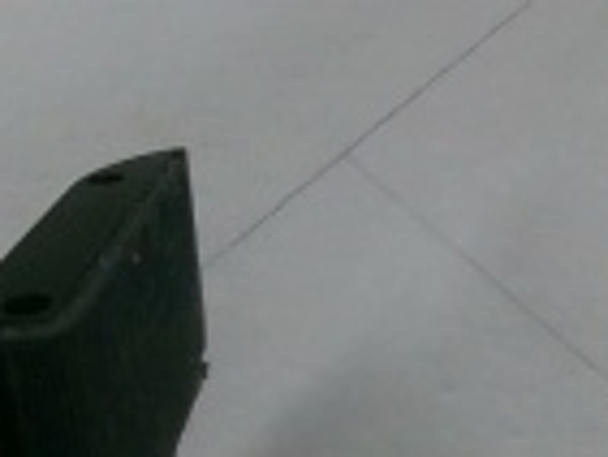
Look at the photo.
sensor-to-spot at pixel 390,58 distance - 17 centimetres
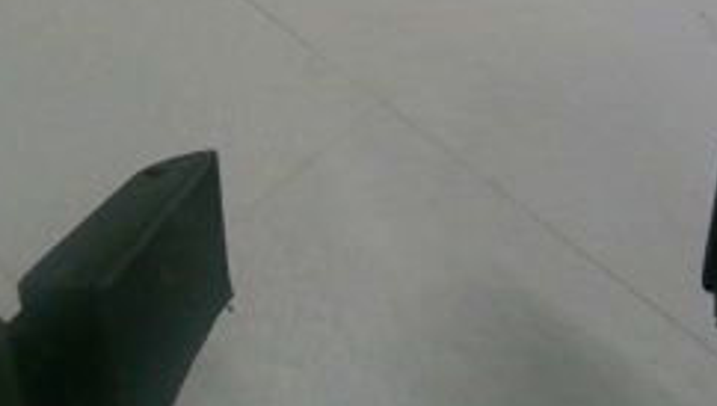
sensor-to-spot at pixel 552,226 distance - 15 centimetres
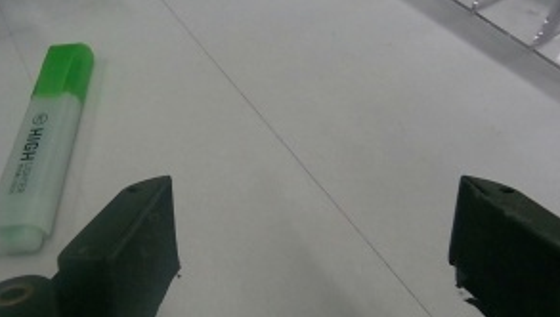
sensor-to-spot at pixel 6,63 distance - 24 centimetres
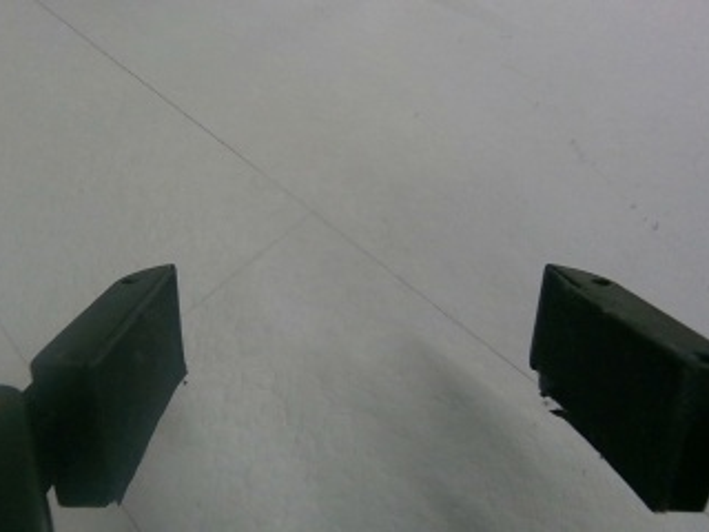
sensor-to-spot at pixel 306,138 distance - 18 centimetres
